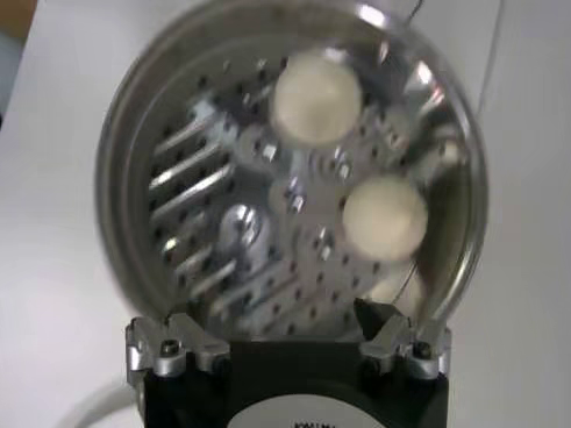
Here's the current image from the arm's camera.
the spot at 537,233 or the spot at 322,369 in front: The spot at 322,369.
camera proximity the spot at 155,129 vs the spot at 64,130: The spot at 155,129.
distance from the spot at 386,239 to the spot at 90,278: 345 millimetres.
depth at the spot at 386,239: 324 millimetres.
less depth (the spot at 90,278 vs the spot at 284,328): The spot at 284,328.
